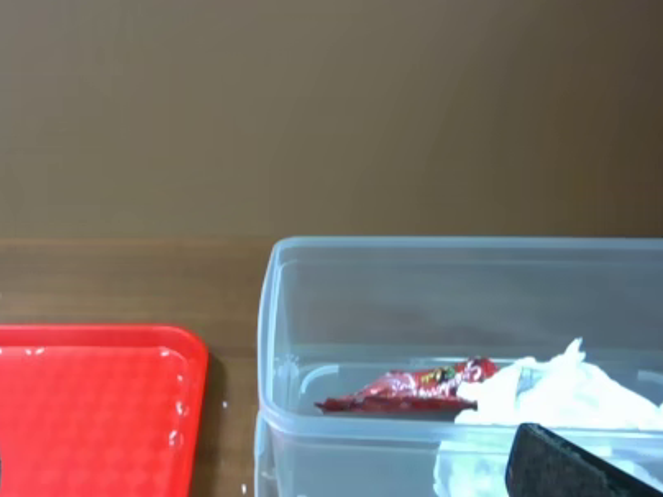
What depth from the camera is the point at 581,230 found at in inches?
25.63

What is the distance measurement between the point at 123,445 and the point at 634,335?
1.184 feet

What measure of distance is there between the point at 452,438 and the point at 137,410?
0.757 ft

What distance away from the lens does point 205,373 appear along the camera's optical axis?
1.265ft

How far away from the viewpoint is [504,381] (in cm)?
36.5

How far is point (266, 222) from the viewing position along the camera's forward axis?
621 millimetres

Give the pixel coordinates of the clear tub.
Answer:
[521, 271]

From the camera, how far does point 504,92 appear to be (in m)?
0.572

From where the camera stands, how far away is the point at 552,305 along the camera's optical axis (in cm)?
39.8

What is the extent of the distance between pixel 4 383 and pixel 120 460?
0.436 ft

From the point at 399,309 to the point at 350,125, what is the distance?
25.3 cm

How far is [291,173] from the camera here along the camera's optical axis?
1.956ft

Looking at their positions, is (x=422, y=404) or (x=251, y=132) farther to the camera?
(x=251, y=132)

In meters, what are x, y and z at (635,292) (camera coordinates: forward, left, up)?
(0.394, -0.204, -0.030)

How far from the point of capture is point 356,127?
57.9 centimetres

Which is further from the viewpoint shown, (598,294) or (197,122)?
(197,122)

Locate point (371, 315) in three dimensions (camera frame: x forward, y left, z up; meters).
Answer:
(0.403, -0.028, -0.050)

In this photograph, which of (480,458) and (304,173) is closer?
(480,458)

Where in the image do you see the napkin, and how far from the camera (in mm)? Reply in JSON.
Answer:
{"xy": [570, 394], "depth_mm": 357}

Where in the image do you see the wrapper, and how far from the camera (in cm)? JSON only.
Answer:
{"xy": [407, 389], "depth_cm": 37.0}
